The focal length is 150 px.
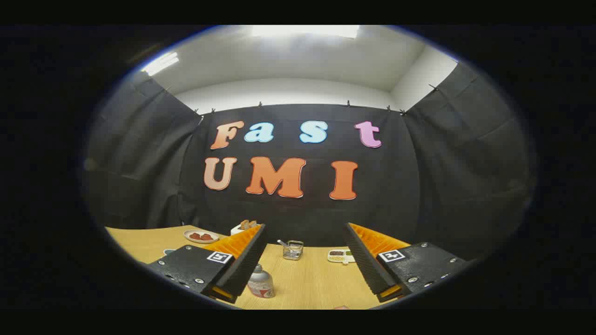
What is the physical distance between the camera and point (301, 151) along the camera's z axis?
1.05 meters

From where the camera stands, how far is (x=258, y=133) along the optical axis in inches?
43.56

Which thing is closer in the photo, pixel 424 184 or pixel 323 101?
pixel 424 184

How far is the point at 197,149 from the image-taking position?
3.494 feet

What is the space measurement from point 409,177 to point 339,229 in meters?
0.67

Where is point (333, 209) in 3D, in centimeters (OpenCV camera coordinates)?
(20.6, 27.3, 97.0)

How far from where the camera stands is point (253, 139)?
43.19 inches

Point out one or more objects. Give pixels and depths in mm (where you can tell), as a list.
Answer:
- small bottle (260, 282)
- plate (200, 237): 706 mm
- small wire basket (293, 250)
- wooden table (312, 279): 472 mm
- white box (243, 228)
- white tray (341, 256)

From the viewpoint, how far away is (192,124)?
1046mm

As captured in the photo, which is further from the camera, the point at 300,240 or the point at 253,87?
the point at 253,87

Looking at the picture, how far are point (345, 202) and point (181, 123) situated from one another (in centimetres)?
149.9

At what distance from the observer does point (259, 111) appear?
3.775ft

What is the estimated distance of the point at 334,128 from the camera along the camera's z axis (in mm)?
1076

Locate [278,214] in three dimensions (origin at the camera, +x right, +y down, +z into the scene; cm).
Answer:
(-16.4, 31.4, 98.6)

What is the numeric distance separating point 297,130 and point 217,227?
1.06 meters

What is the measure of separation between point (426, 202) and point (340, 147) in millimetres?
803

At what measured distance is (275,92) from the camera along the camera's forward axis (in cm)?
134.1
